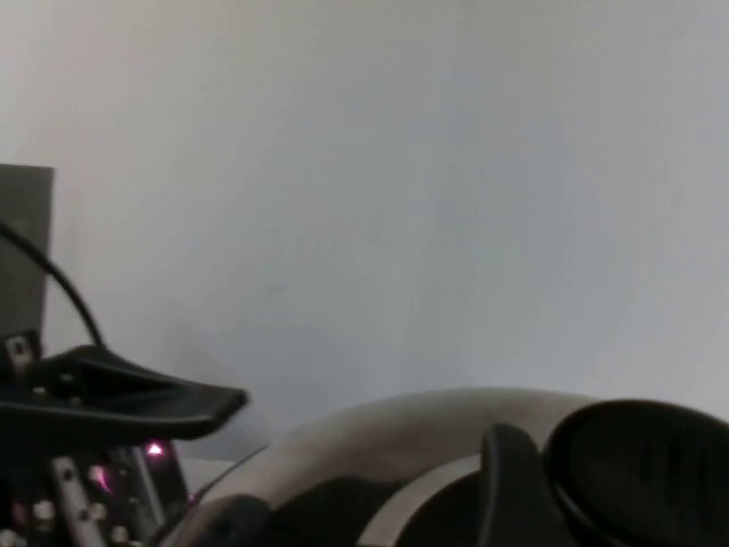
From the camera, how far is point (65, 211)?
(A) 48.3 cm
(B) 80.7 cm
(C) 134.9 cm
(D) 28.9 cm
B
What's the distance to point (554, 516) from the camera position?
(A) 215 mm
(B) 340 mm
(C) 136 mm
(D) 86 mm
D
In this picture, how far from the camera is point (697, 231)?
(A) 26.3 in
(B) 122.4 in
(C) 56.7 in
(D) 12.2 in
A
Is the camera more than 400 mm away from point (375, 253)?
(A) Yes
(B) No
A
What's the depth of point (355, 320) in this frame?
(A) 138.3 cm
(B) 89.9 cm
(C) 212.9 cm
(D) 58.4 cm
B
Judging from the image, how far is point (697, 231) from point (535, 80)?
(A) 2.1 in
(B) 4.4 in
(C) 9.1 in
C
